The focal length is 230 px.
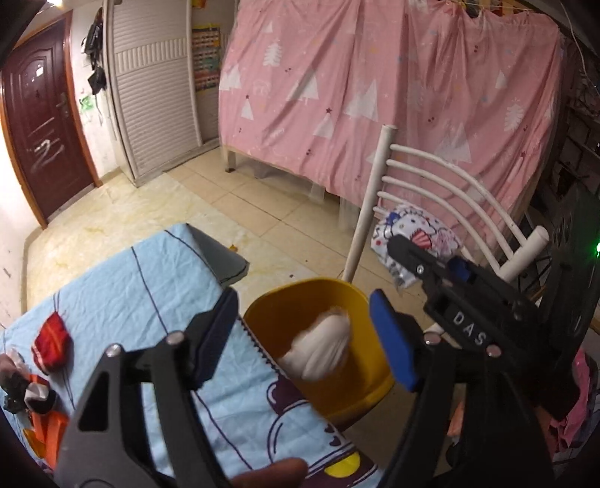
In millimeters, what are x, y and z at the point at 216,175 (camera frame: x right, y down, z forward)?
(-733, -524, 1807)

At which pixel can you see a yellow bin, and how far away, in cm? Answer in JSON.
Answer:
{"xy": [300, 289], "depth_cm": 38.6}

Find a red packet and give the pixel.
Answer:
[52,344]

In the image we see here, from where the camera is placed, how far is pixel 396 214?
18.1 centimetres

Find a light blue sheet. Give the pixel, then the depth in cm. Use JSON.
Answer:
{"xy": [131, 282], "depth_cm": 22.3}

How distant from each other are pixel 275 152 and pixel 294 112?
30.8cm

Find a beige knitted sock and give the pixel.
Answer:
[319,349]

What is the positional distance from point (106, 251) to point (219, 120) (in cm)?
127.4

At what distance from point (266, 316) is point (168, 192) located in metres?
1.689

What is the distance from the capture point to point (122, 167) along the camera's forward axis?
1.667 meters

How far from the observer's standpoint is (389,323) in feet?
0.289

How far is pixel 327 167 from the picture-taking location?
4.100 feet

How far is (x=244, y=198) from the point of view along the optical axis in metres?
1.591

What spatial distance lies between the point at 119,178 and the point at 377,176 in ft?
8.214

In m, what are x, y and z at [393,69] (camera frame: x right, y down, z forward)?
(0.425, -0.792, 0.815)

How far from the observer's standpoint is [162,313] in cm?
20.3

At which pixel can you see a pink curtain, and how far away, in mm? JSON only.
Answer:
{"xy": [375, 94], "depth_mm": 947}

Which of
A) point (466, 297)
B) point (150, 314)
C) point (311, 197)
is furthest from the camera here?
point (311, 197)

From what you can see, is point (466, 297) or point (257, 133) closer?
point (466, 297)

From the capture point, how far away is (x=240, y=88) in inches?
51.18

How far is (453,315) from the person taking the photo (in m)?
0.087

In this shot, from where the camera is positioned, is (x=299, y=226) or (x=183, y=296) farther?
(x=299, y=226)

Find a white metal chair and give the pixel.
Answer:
[431, 180]
